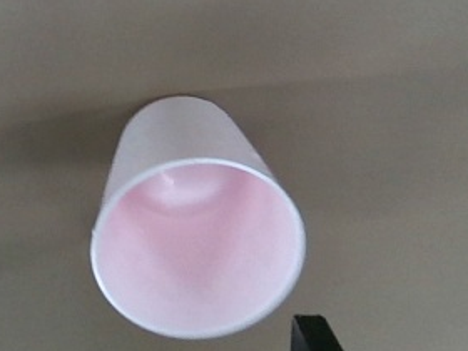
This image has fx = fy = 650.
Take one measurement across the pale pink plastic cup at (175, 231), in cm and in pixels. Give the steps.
True span ≈ 7.7 cm
Edges: (100, 286), (266, 167)
Span in the image = √((266 − 100)² + (286 − 167)²) = 204 px
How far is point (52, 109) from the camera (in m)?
0.30
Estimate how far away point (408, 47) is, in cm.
30.2
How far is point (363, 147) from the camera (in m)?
0.32
